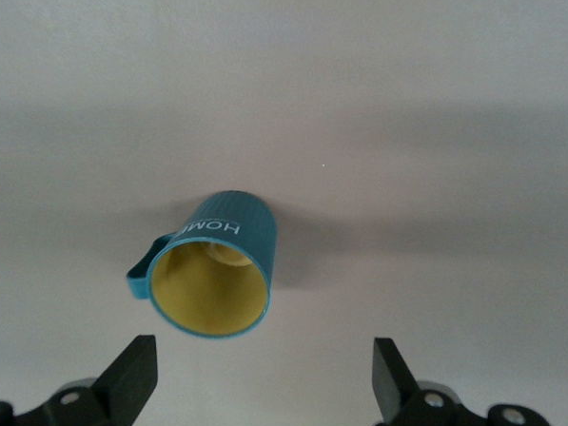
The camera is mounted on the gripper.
> how far behind the spot at pixel column 350, row 18, depth-wise, is the spot at pixel column 329, row 272? Report lengths in millimetres. A rough figure will do. Answer in JSON.
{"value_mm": 84}
> Tell me whether the spot at pixel column 39, row 421 is closer to the camera than the spot at pixel column 311, row 261. Answer in JSON.
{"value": true}
> What distance separates the spot at pixel column 482, row 15 from the camera? Report lengths in millimetres. A rough figure will do. Answer in JSON.
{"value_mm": 249}
> Does the spot at pixel column 124, row 196 lie beyond 700 millimeters of the camera? Answer in JSON.
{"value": false}
